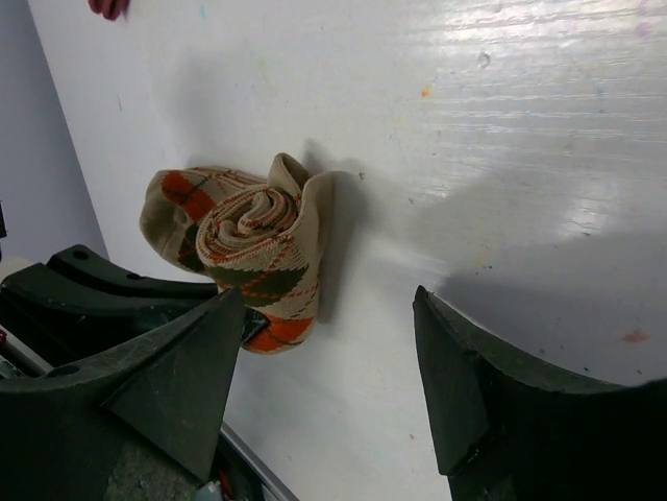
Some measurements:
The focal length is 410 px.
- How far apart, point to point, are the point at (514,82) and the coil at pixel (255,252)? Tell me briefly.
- approx 0.106 m
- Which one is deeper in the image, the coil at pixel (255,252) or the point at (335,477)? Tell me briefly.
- Farther: the point at (335,477)
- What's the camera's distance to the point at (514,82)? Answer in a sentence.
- The point at (514,82) sits about 0.110 m away.
